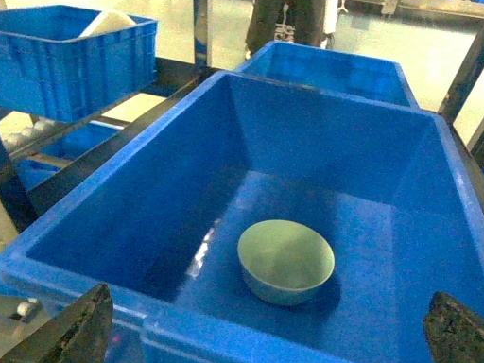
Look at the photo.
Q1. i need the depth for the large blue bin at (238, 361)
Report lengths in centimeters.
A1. 20.4

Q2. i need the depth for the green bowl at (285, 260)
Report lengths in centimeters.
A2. 52.5

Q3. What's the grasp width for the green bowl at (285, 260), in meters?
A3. 0.120

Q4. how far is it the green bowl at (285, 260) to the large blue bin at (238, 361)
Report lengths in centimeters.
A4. 32.8

